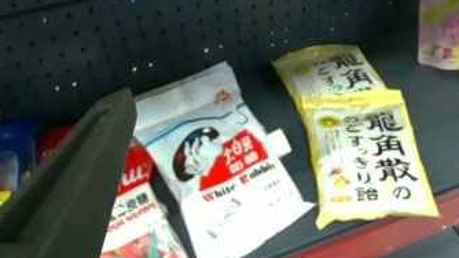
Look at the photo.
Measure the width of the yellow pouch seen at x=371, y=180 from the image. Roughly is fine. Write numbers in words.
twelve centimetres

